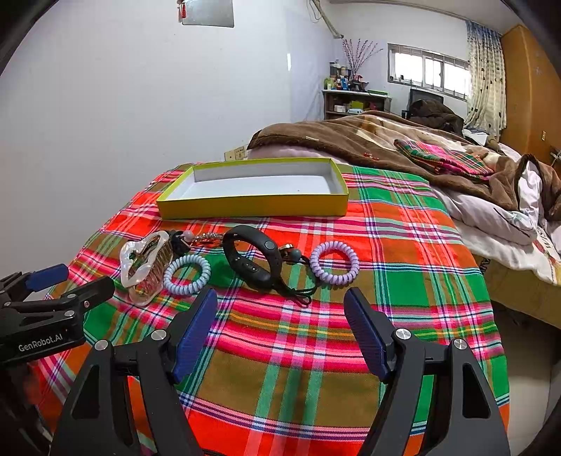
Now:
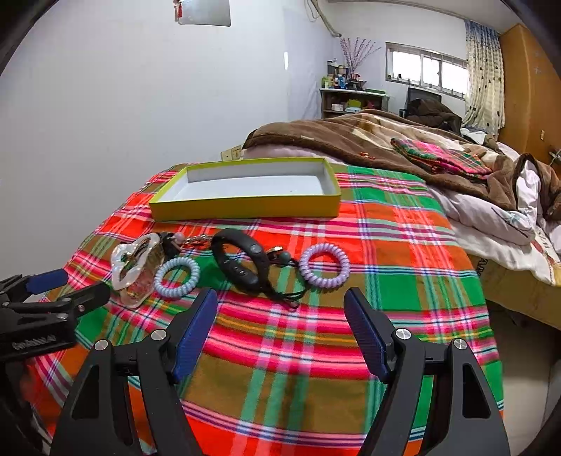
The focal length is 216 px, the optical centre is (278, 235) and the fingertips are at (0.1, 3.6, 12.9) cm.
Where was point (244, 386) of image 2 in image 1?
[258, 382]
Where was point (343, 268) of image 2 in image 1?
[352, 265]
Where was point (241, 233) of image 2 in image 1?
[254, 230]
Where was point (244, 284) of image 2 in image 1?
[255, 281]
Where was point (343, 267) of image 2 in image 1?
[353, 264]
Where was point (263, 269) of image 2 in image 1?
[276, 265]
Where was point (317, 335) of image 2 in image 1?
[329, 330]
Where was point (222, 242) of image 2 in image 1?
[234, 240]
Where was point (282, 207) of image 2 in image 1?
[290, 206]
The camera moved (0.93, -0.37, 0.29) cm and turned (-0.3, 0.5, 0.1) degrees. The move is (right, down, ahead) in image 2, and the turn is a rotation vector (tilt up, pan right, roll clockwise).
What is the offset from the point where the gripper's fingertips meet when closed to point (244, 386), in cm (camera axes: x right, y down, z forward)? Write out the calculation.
Same point in image 1: (258, 382)
Lens distortion: too large to triangulate
Estimated depth ≈ 12.5 cm
Right of the camera ≈ -2.4 cm
Down from the camera ≈ 10.7 cm
From the fingertips = (right, down, depth) - fingertips = (-2.4, 10.7, 12.5) - (0.1, 3.6, 12.9) = (-2.5, 7.1, -0.4) cm
Is that point where the fingertips would close? no
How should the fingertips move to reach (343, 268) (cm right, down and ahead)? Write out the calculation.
Same point in image 1: (352, 265)
Lens distortion: small
Without the rotation = (352, 265) rotated by (0.3, -0.5, -0.1) degrees = (350, 264)
Disparity in x = 350 - 343 = 7 px, too small to triangulate
Estimated depth ≈ 20.3 cm
Right of the camera ≈ 6.3 cm
Down from the camera ≈ 3.2 cm
From the fingertips = (right, down, depth) - fingertips = (6.3, 3.2, 20.3) - (0.1, 3.6, 12.9) = (6.2, -0.4, 7.4) cm
Is that point where the fingertips would close? no
